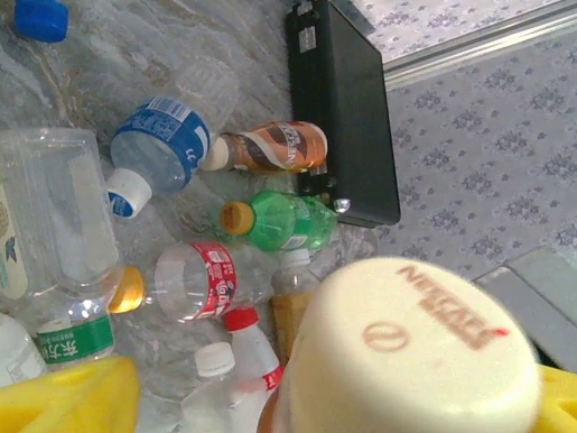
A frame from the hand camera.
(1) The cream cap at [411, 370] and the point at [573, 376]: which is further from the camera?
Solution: the point at [573, 376]
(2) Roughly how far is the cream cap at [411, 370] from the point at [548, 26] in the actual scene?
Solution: 84.9 centimeters
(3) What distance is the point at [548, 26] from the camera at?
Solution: 71.3 centimeters
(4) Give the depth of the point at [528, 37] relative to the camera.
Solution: 73.6 centimeters
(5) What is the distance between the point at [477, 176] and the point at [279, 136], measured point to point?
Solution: 47.1 centimeters
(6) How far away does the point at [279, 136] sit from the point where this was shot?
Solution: 45.3 centimeters
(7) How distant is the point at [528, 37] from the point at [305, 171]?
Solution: 49.3 centimeters
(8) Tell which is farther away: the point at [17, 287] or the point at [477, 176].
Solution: the point at [477, 176]
